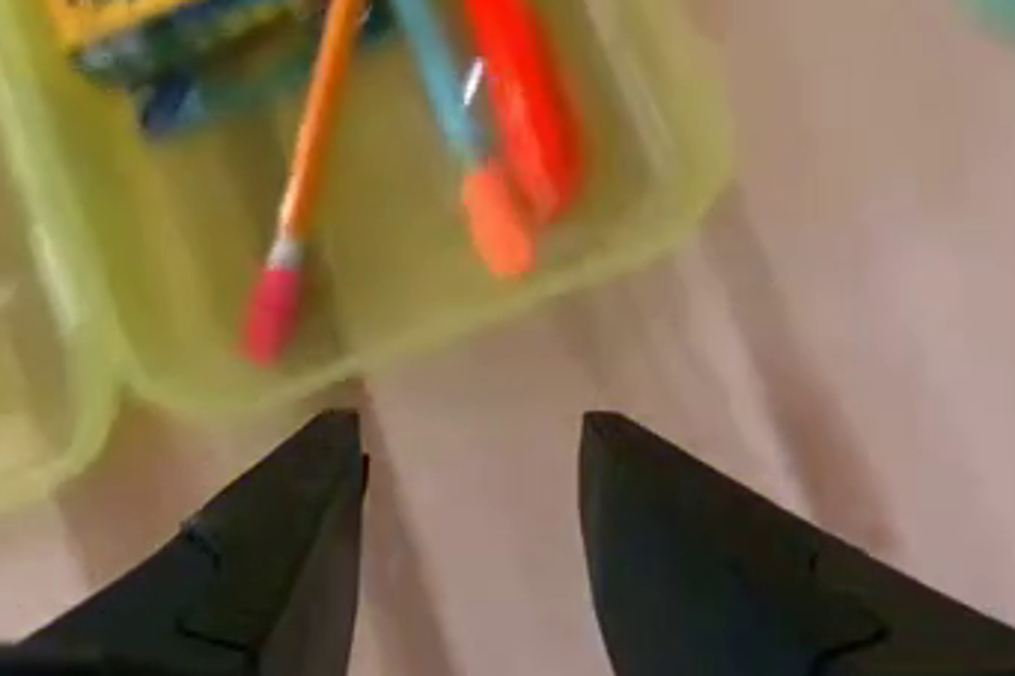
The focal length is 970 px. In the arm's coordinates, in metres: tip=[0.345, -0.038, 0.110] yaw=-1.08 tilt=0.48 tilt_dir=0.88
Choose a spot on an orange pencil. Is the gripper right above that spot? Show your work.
Orange pencil: at (331, 46)
Spot straight below the gripper: (542, 422)
Gap right in the image ≈ -0.044 m
Gap up in the image ≈ 0.085 m
Image right, in the arm's axes = (cos(yaw), sin(yaw)) = (cos(-1.08), sin(-1.08)) = (0.471, -0.882)
Image up, in the arm's axes = (-sin(yaw), cos(yaw)) = (0.882, 0.471)
Move = gap right × image right + gap up × image up = -0.044 × (0.471, -0.882) + 0.085 × (0.882, 0.471) = (0.054, 0.079) m
New position = tip + move = (0.345, -0.038) + (0.054, 0.079) = (0.399, 0.041) m
Length of the move = √(0.054² + 0.079²) = 0.096 m
Lined up (within 0.02 m)? 0.096 ≥ 0.02, so no
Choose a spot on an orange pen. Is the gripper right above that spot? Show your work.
Orange pen: at (489, 31)
Spot straight below the gripper: (542, 422)
Gap right in the image ≈ -0.010 m
Gap up in the image ≈ 0.089 m
Image right, in the arm's axes = (cos(yaw), sin(yaw)) = (cos(-1.08), sin(-1.08)) = (0.471, -0.882)
Image up, in the arm's axes = (-sin(yaw), cos(yaw)) = (0.882, 0.471)
Move = gap right × image right + gap up × image up = -0.010 × (0.471, -0.882) + 0.089 × (0.882, 0.471) = (0.074, 0.051) m
New position = tip + move = (0.345, -0.038) + (0.074, 0.051) = (0.419, 0.013) m
Length of the move = √(0.074² + 0.051²) = 0.090 m
Lined up (within 0.02 m)? 0.090 ≥ 0.02, so no
